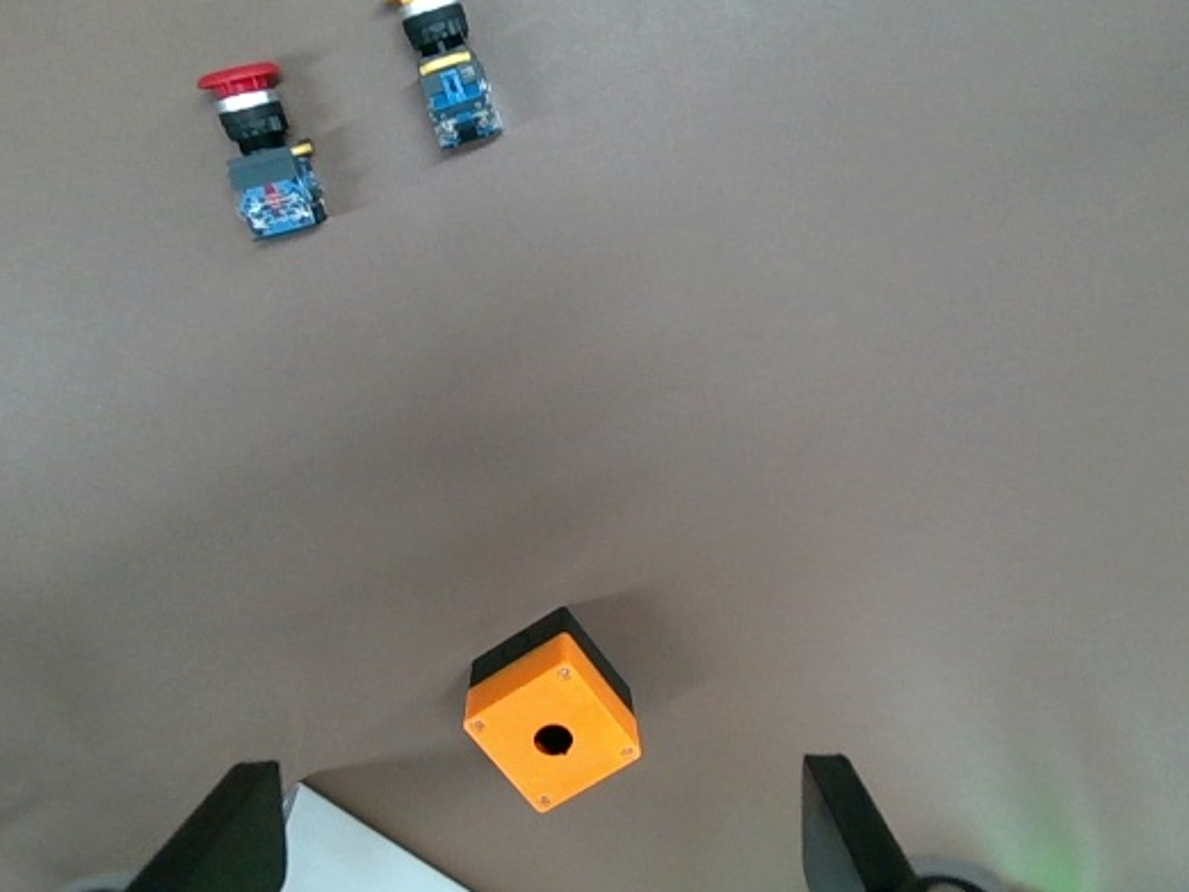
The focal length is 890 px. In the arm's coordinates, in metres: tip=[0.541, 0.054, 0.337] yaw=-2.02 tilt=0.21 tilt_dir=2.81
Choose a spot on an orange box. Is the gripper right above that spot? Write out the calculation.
Orange box: pixel (546, 710)
Spot straight below the gripper: (558, 363)
Error right in the picture ~ -0.011 m
Error up in the picture ~ -0.183 m
Picture right, in the arm's axes = (cos(yaw), sin(yaw)) = (cos(-2.02), sin(-2.02)) = (-0.434, -0.901)
Picture up, in the arm's axes = (-sin(yaw), cos(yaw)) = (0.901, -0.434)
Move = error right * picture right + error up * picture up = -0.011 * (-0.434, -0.901) + (-0.183) * (0.901, -0.434) = (-0.160, 0.089) m
New position = tip + move = (0.541, 0.054) + (-0.160, 0.089) = (0.381, 0.143) m
Distance to move = sqrt((-0.160)**2 + 0.089**2) = 0.183 m
Lined up (within 0.02 m)? 0.183 >= 0.02, so no
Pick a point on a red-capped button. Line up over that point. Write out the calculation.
Red-capped button: pixel (243, 78)
Spot straight below the gripper: (558, 363)
Error right in the picture ~ -0.142 m
Error up in the picture ~ 0.145 m
Picture right, in the arm's axes = (cos(yaw), sin(yaw)) = (cos(-2.02), sin(-2.02)) = (-0.434, -0.901)
Picture up, in the arm's axes = (-sin(yaw), cos(yaw)) = (0.901, -0.434)
Move = error right * picture right + error up * picture up = -0.142 * (-0.434, -0.901) + 0.145 * (0.901, -0.434) = (0.192, 0.065) m
New position = tip + move = (0.541, 0.054) + (0.192, 0.065) = (0.733, 0.119) m
Distance to move = sqrt(0.192**2 + 0.065**2) = 0.203 m
Lined up before moving (within 0.02 m)? 0.203 >= 0.02, so no
